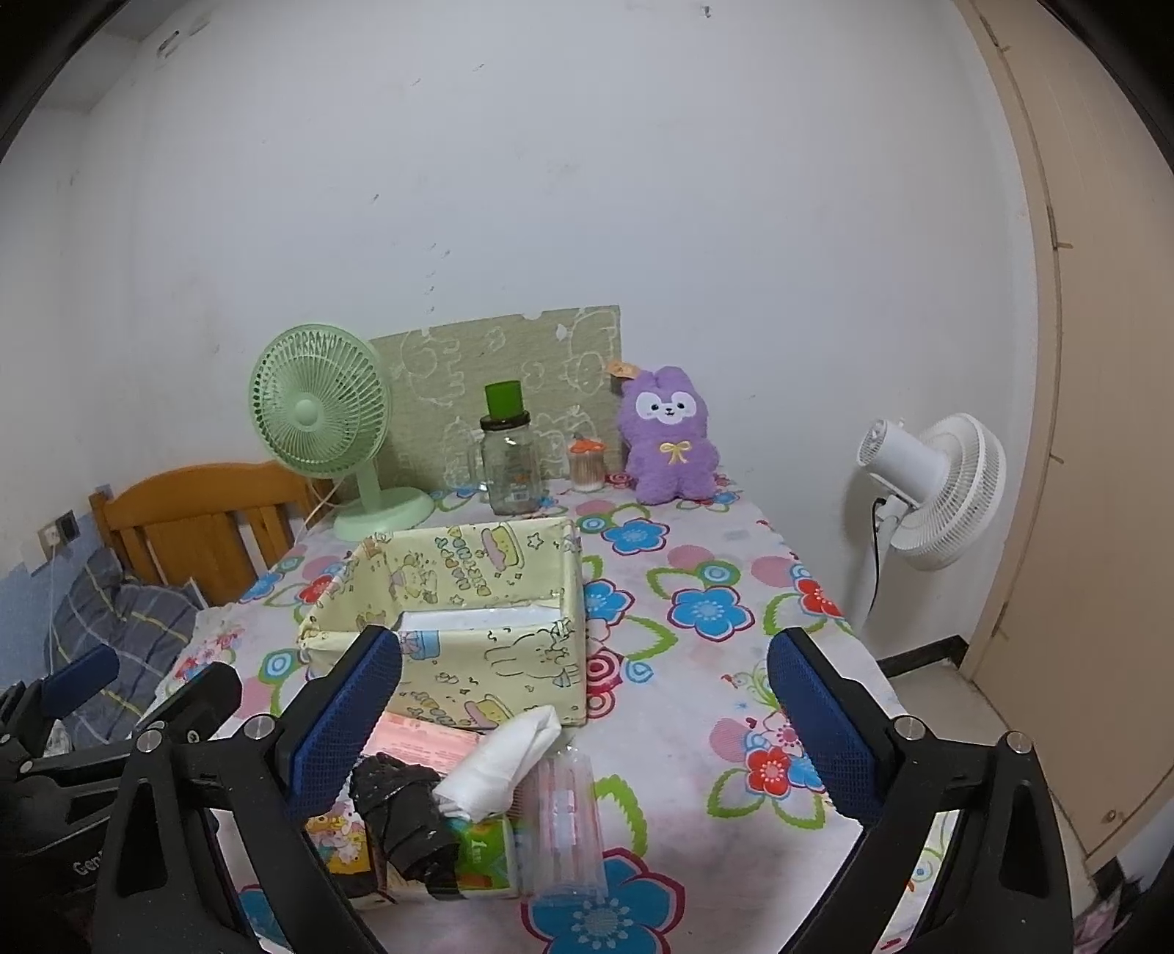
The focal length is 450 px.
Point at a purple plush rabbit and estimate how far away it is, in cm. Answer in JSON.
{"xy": [662, 419], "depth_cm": 63.7}
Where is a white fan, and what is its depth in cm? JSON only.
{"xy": [947, 475], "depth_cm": 57.1}
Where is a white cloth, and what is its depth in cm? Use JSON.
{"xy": [478, 789], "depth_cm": 19.5}
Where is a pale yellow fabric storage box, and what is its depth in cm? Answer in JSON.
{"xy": [491, 630], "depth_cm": 25.7}
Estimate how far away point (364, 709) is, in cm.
8.3
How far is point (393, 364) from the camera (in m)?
0.70
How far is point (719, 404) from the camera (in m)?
0.74
